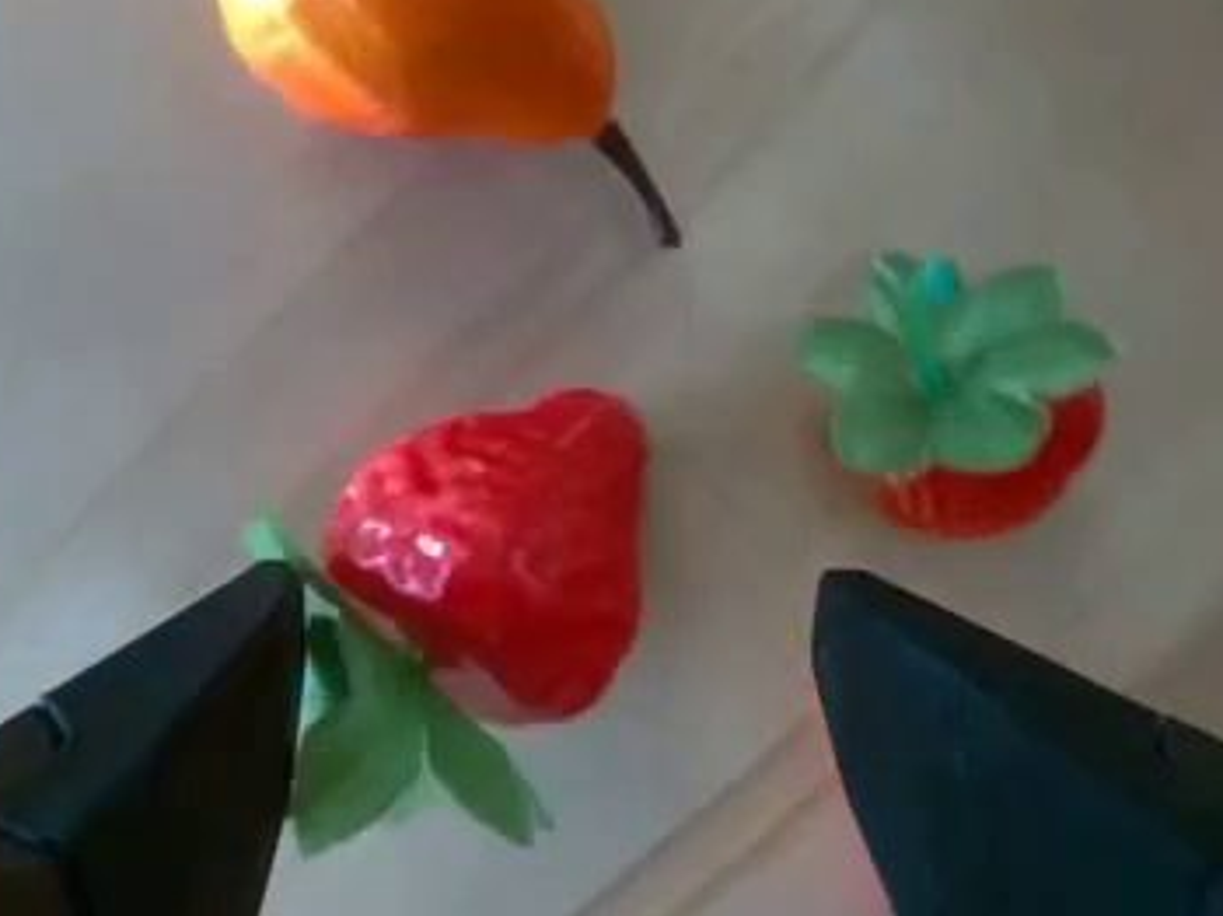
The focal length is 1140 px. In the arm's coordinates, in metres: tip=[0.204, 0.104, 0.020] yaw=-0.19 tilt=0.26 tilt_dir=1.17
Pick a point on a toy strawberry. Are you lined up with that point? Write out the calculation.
Toy strawberry: at (490, 550)
Where the gripper would land: (562, 636)
Offset right in the image ≈ -0.007 m
Offset up in the image ≈ 0.010 m
Image right, in the arm's axes = (cos(yaw), sin(yaw)) = (cos(-0.19), sin(-0.19)) = (0.982, -0.189)
Image up, in the arm's axes = (-sin(yaw), cos(yaw)) = (0.189, 0.982)
Move = offset right · image right + offset up · image up = -0.007 · (0.982, -0.189) + 0.010 · (0.189, 0.982) = (-0.005, 0.011) m
Target = tip + move = (0.204, 0.104) + (-0.005, 0.011) = (0.199, 0.115) m
Length of the move = √((-0.005)² + 0.011²) = 0.012 m
Lined up (within 0.02 m)? 0.012 < 0.02, so yes
